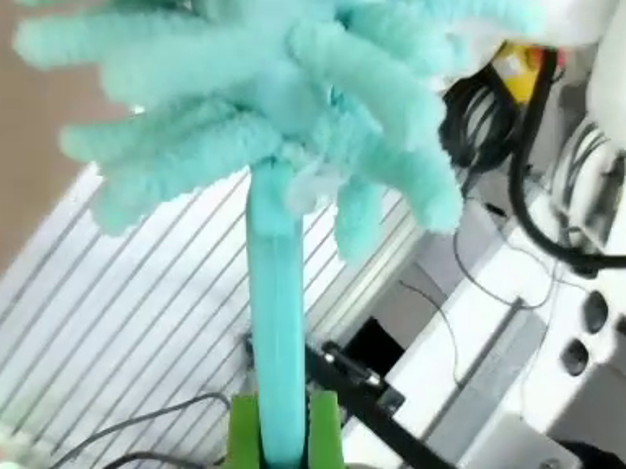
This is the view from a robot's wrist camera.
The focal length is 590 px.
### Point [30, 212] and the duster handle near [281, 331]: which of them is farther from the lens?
Point [30, 212] sits farther back.

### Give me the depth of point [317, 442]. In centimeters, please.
About 12 cm from the camera.

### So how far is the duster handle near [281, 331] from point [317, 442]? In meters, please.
My estimate is 0.03 m.

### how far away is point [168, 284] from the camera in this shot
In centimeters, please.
64 cm, roughly.

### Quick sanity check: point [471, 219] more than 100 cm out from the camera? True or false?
false

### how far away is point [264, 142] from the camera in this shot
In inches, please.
4 in or so.

